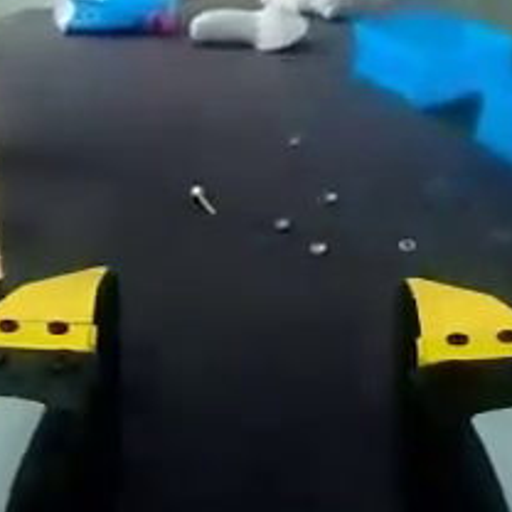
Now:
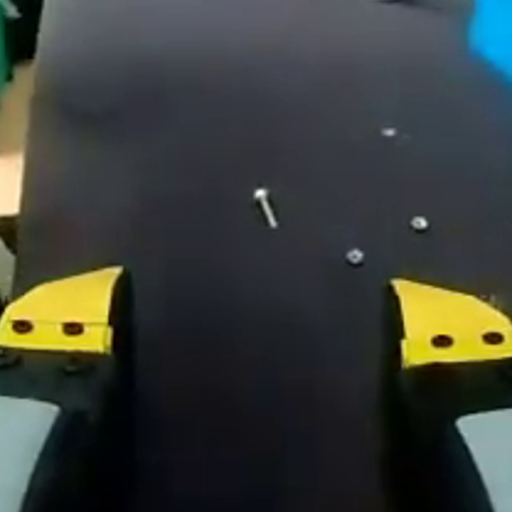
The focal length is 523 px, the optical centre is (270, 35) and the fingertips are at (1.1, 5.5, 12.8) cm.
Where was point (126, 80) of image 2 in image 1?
[71, 129]
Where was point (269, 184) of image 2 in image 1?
[203, 184]
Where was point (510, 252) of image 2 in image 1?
[411, 209]
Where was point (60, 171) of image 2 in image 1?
[29, 201]
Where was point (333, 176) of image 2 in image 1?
[254, 176]
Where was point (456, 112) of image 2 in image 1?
[349, 120]
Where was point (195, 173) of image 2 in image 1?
[142, 189]
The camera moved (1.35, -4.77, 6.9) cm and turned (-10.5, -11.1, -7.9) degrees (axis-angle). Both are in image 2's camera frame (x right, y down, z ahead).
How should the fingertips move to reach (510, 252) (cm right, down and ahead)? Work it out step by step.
Match in image 1: (411, 209)
Lens distortion: too large to triangulate
Depth by eye ≈ 25.3 cm
Right of the camera ≈ 13.4 cm
Down from the camera ≈ 12.1 cm
From the fingertips = (right, down, depth) - fingertips = (13.4, 12.1, 25.3) - (1.1, 5.5, 12.8) = (12.3, 6.6, 12.5) cm
If I closed now, would that point be between the fingertips? no
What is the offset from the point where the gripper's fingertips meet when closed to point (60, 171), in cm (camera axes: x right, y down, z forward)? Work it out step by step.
Match in image 1: (29, 201)
Lens distortion: noticeable, but triangulation still works here
Corrected for the turn = (29, 201) rotated by (10.5, 11.1, 7.9) degrees = (137, 69)
Shift in y = 69 - 171 = -102 px
Pixels from centre = 69 - 35 = 34 px
Depth = (focal length · move down - pixels from centre · move ahead) / shift = (523 · (-4.77) - 34 · 6.9) / (-102) = (-2494.71 - 234.6) / (-102) = -2729.31 / (-102) = 26.8 cm
Right of the camera ≈ -11.7 cm
Down from the camera ≈ 7.5 cm
From the fingertips = (right, down, depth) - fingertips = (-11.7, 7.5, 26.8) - (1.1, 5.5, 12.8) = (-12.8, 2.0, 14.0) cm
If I closed now, would that point be between the fingertips? no
